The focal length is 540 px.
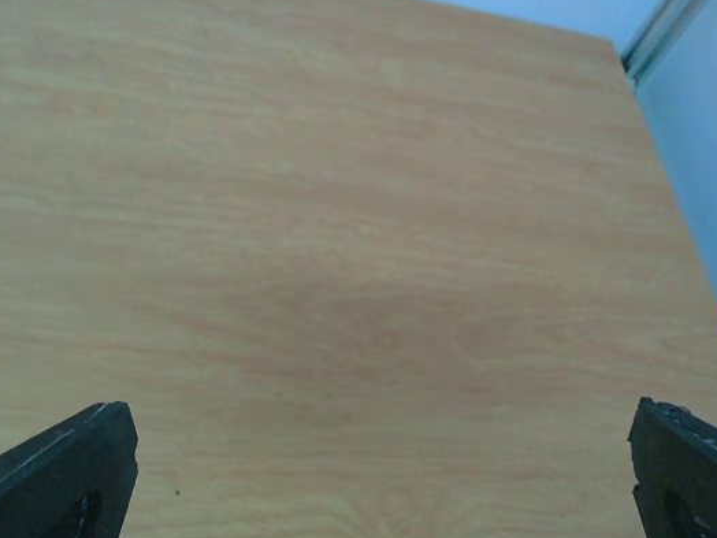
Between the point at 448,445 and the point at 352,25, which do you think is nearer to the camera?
the point at 448,445

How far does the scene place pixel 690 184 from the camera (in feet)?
1.597

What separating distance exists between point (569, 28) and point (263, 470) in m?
0.534

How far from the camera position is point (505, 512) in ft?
0.951

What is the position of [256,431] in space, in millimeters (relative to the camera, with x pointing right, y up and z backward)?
(-53, -85, -286)

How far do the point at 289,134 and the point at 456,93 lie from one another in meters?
0.164

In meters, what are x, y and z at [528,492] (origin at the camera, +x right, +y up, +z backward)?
(0.094, -0.123, -0.298)

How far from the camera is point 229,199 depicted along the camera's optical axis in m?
0.361

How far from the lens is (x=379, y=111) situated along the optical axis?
1.431ft

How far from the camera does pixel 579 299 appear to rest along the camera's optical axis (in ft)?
1.236

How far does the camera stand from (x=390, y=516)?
0.910 feet

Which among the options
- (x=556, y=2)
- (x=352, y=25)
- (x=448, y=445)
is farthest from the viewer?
(x=556, y=2)

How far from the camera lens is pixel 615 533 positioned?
0.295m

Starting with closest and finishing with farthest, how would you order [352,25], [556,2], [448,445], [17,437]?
[17,437] → [448,445] → [352,25] → [556,2]

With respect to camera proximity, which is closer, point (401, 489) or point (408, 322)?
point (401, 489)

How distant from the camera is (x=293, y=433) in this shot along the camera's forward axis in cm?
29.0

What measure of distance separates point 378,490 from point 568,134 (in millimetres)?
351

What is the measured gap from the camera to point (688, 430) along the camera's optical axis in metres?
0.079

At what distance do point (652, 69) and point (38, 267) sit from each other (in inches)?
23.62

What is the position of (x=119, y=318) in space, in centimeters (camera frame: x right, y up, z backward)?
(-13.2, -2.7, -30.4)

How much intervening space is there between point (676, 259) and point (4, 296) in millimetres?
463

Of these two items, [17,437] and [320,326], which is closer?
[17,437]

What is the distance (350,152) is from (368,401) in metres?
0.191
